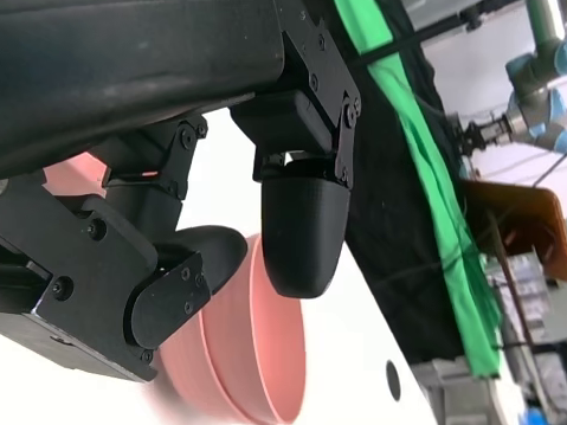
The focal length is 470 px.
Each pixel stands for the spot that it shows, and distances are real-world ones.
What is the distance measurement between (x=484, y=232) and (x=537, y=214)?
0.438 ft

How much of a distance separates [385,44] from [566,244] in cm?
62.6

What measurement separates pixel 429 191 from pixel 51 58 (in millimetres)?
903

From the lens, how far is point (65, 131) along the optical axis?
63mm

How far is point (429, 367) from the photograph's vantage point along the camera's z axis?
1.096 metres

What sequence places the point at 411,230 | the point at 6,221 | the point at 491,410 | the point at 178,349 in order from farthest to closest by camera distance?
1. the point at 491,410
2. the point at 411,230
3. the point at 178,349
4. the point at 6,221

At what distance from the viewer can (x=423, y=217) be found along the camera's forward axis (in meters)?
0.926

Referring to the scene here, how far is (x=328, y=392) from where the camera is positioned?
1.602 ft

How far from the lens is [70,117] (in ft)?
0.203

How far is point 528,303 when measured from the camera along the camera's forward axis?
101.2 centimetres

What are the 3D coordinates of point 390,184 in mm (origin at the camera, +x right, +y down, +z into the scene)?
(207, -55, 907)

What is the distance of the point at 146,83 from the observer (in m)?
0.069

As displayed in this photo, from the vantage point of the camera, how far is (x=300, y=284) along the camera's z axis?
13.0cm

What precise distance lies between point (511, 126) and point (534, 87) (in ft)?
0.367

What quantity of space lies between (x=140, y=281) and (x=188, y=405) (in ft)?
0.776

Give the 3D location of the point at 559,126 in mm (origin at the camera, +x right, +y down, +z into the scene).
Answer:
(770, -242, 1280)

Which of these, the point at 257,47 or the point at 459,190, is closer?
the point at 257,47

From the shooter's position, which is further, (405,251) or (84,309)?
(405,251)

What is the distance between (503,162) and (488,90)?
0.959ft

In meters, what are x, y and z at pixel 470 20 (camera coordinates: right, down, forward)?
(0.298, -0.306, 0.729)

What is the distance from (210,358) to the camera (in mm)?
248

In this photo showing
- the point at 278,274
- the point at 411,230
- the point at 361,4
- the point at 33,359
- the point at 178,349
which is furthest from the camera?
the point at 411,230

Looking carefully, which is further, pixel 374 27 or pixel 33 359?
pixel 374 27
